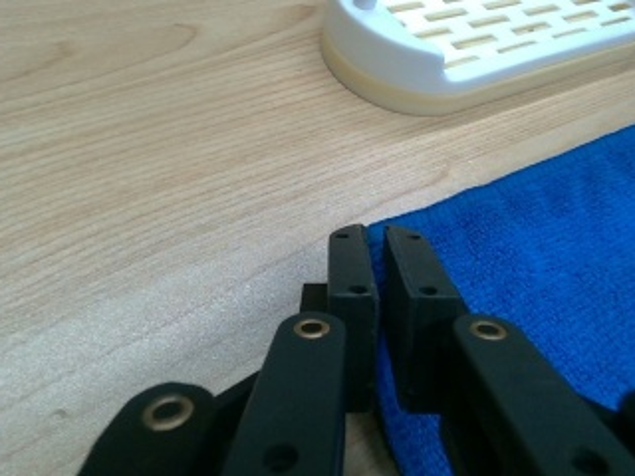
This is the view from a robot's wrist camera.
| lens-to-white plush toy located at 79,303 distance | No white plush toy in this image |
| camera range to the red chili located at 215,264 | No red chili visible |
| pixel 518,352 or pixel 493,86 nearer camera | Pixel 518,352 |
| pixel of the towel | 606,229 |
